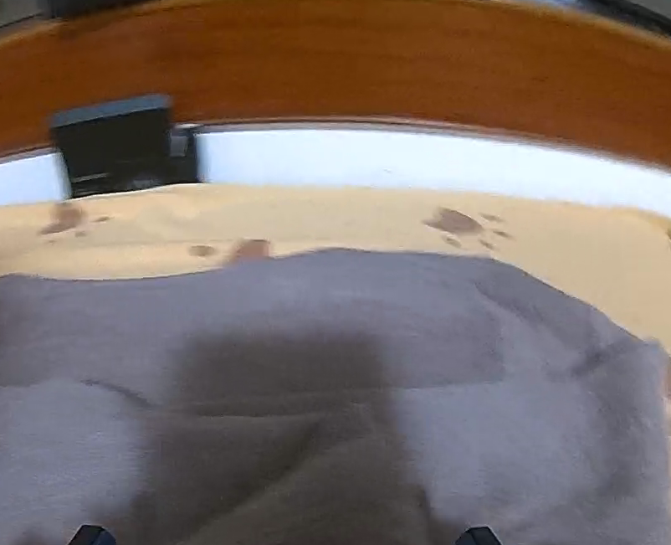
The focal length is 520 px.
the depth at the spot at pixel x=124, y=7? ~33.7 cm
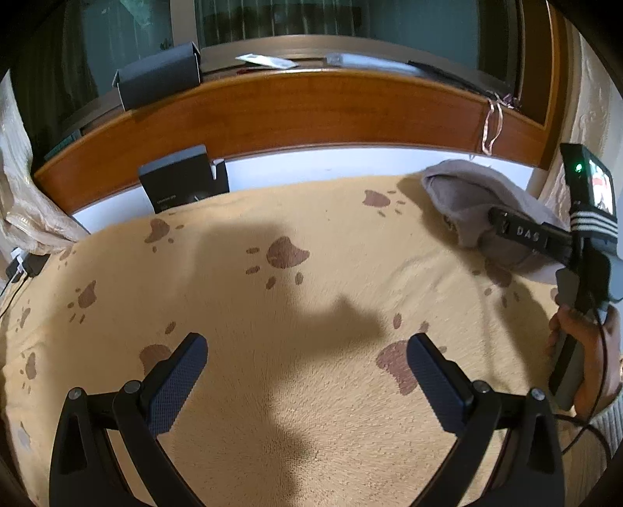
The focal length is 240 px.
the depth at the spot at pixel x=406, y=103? ~26.0 cm
